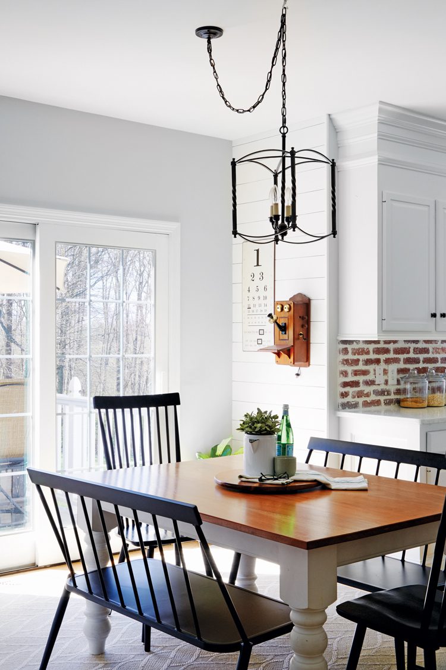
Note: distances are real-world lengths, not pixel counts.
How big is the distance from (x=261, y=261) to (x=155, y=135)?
3.47 feet

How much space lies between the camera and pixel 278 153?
15.8ft

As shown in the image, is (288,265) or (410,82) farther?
(288,265)

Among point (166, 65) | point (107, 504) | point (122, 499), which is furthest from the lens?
point (166, 65)

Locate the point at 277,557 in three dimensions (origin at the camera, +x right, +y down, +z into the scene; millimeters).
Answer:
(155, 630, 2078)

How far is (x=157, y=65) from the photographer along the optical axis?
3.57 meters

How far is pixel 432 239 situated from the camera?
4.52 meters

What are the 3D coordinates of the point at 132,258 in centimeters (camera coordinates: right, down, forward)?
(-57, -48, 461)

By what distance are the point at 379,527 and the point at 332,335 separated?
2.35 metres

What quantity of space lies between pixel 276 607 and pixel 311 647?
303 mm

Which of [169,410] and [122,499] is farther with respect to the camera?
[169,410]

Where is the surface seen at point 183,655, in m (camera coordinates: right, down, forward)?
(-0.17, 1.35, 3.09)

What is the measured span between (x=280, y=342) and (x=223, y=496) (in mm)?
2110

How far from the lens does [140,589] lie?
245 centimetres

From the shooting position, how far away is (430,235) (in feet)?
14.8

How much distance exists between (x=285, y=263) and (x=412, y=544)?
263 cm

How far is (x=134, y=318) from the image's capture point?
182 inches

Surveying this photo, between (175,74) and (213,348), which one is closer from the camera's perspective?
(175,74)

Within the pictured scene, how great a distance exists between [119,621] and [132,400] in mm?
1040

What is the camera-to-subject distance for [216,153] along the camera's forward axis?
498 centimetres

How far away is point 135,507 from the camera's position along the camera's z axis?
2057 millimetres

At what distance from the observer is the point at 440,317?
4.55 metres

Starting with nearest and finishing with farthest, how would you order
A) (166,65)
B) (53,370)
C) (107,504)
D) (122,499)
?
(122,499), (107,504), (166,65), (53,370)
